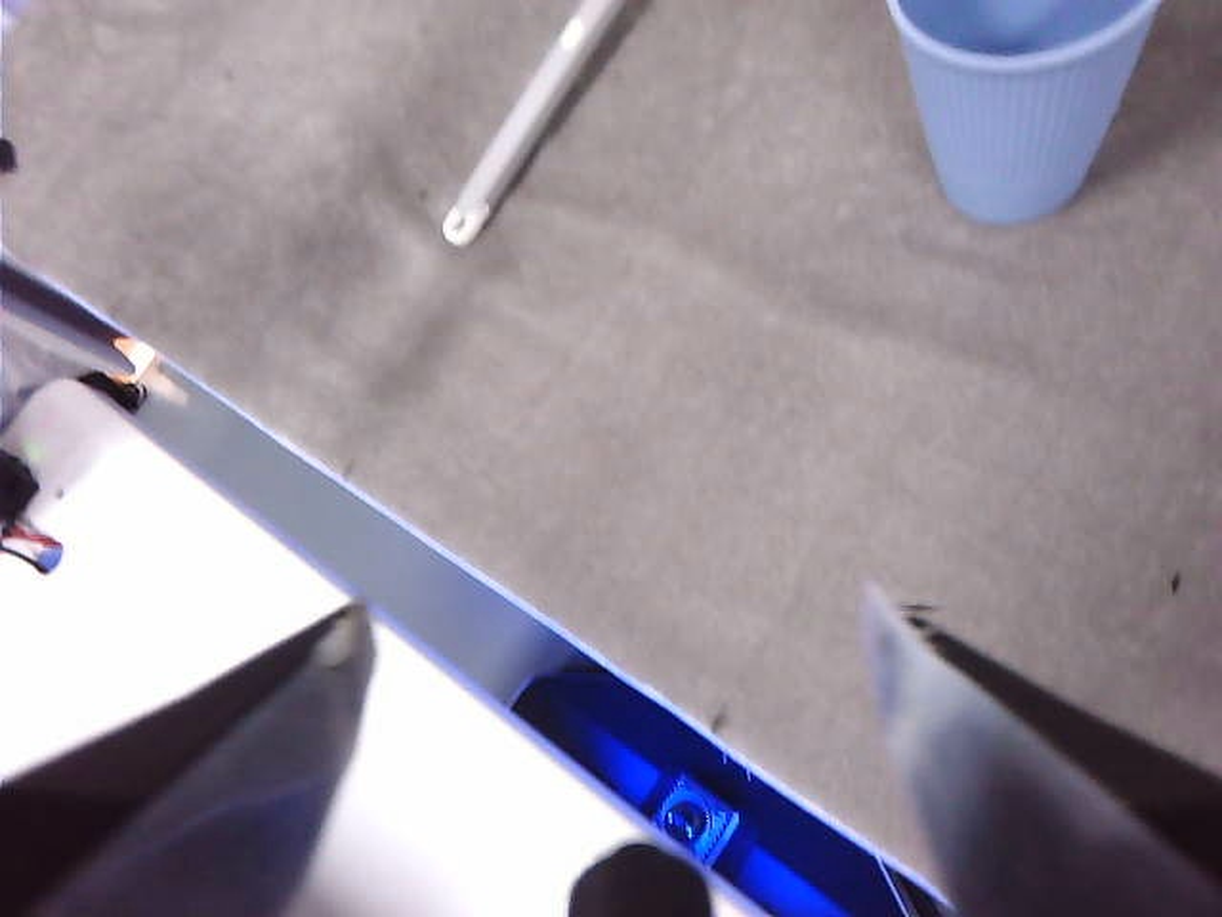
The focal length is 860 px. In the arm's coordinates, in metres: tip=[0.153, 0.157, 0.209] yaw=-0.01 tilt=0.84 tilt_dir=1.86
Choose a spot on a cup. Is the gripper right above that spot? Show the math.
Cup: at (1022, 100)
Going straight down, the gripper lands at: (797, 746)
Gap right in the picture: about 0.092 m
Gap up in the picture: about 0.168 m
Picture right, in the arm's axes = (cos(yaw), sin(yaw)) = (cos(-0.01), sin(-0.01)) = (1.000, -0.010)
Picture up, in the arm's axes = (-sin(yaw), cos(yaw)) = (0.010, 1.000)
Move = gap right * picture right + gap up * picture up = 0.092 * (1.000, -0.010) + 0.168 * (0.010, 1.000) = (0.094, 0.167) m
New position = tip + move = (0.153, 0.157) + (0.094, 0.167) = (0.247, 0.324) m
Length of the move = sqrt(0.094^2 + 0.167^2) = 0.192 m
Lined up (within 0.02 m)? 0.192 >= 0.02, so no
